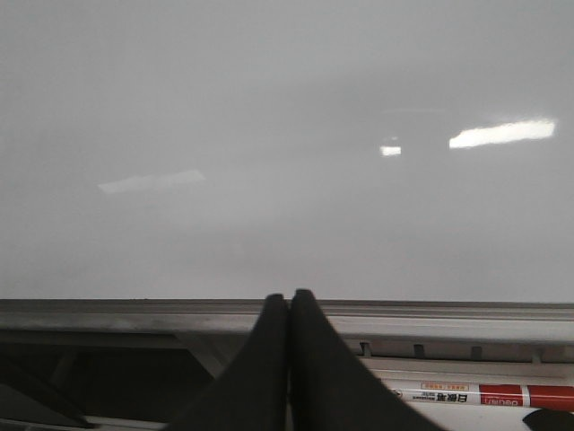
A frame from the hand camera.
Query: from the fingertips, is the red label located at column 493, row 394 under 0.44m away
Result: yep
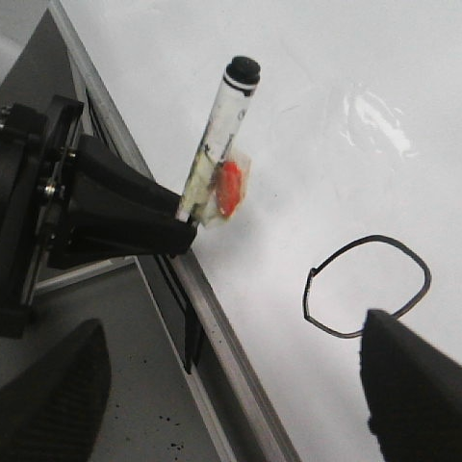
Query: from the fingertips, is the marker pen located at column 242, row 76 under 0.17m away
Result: yep
